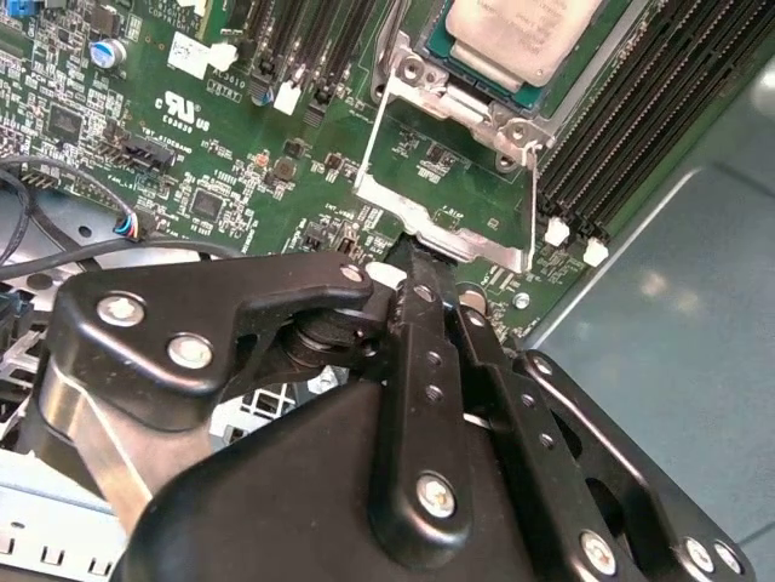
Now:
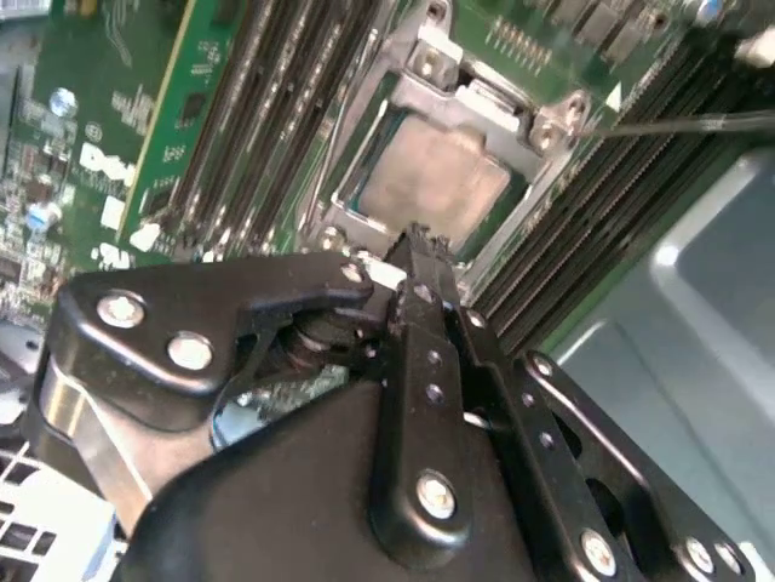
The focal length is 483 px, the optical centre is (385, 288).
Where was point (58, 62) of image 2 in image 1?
out of view
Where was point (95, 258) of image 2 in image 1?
[159, 108]
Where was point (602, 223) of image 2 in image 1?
[702, 46]
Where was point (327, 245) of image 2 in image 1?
[408, 81]
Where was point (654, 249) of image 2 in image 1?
[756, 81]
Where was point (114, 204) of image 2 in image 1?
[182, 40]
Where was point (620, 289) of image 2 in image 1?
[716, 131]
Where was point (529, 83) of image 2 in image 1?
out of view
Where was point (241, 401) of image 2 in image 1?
hidden
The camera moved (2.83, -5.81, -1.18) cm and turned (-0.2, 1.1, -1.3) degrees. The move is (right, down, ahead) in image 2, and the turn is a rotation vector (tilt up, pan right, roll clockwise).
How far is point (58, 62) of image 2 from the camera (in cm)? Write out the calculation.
In image 1: out of view, so can't triangulate
Estimated depth ≈ 15.0 cm
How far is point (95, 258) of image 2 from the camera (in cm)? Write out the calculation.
In image 1: (159, 108)
Lens distortion: small
With the camera's turn undone = (159, 108) rotated by (0.2, -1.1, 1.3) degrees = (152, 99)
Parallax in y = 99 − 258 = -159 px
Pixels from centre = 99 − 288 = -189 px
Depth = (focal length × move down − pixels from centre × move ahead) ÷ parallax = (483 × (-5.81) − (-189) × (-1.18)) ÷ (-159) = (-2806.23 − 223.02) ÷ (-159) = -3029.25 ÷ (-159) = 19.1 cm
